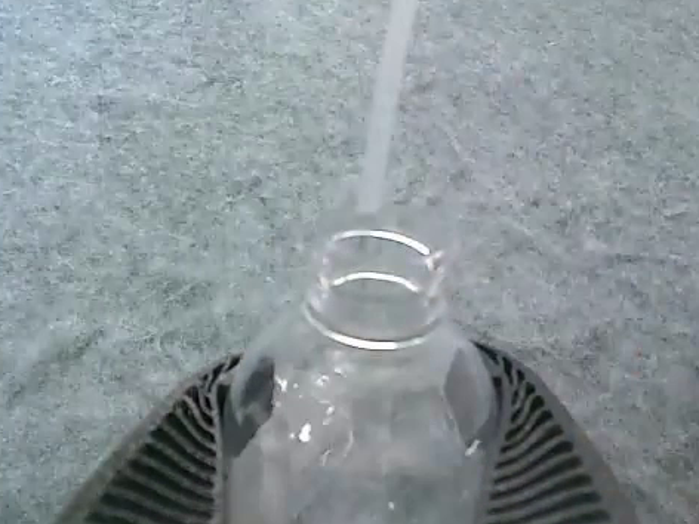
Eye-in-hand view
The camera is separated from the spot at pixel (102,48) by 311 mm.
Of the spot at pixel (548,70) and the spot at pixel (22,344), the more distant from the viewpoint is the spot at pixel (548,70).
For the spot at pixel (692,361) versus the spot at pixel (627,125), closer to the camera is the spot at pixel (692,361).
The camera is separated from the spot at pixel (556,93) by 324 mm.
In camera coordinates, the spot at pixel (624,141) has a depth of 312 mm.
